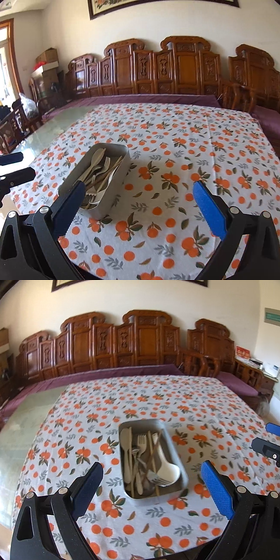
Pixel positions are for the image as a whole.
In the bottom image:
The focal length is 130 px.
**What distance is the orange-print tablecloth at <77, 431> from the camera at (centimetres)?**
Its depth is about 41.2 centimetres.

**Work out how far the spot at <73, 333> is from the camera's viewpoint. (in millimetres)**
That's 1082 millimetres.

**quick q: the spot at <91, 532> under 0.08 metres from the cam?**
No.

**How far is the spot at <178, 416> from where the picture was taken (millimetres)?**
That's 461 millimetres.

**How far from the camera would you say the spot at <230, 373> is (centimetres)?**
It's roughly 134.3 centimetres from the lens.

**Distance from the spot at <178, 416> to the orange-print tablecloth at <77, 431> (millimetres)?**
Close to 354 millimetres.

